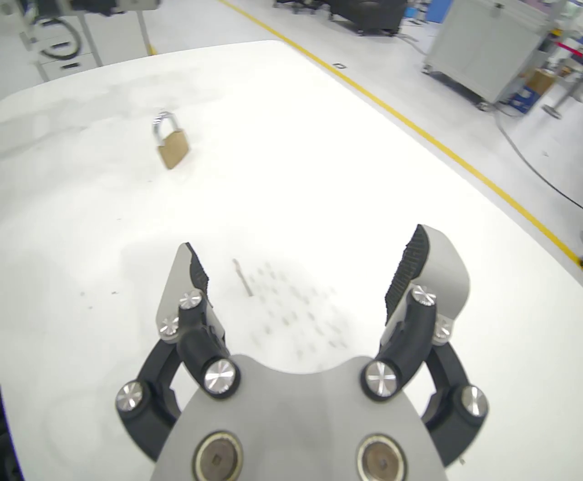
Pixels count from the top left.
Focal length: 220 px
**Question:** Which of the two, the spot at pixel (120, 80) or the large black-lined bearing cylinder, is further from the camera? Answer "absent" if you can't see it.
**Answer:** absent

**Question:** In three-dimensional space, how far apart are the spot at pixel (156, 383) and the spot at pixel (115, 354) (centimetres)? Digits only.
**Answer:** 15.4

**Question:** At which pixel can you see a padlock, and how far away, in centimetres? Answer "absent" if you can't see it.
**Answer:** (173, 145), 27.1 cm

